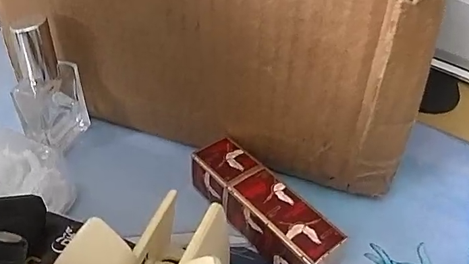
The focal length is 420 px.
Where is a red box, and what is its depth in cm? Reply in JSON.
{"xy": [282, 226], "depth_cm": 15.4}
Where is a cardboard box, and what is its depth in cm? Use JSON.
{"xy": [204, 16], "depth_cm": 15.1}
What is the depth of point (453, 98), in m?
0.249
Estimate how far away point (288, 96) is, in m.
0.160
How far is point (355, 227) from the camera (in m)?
0.178
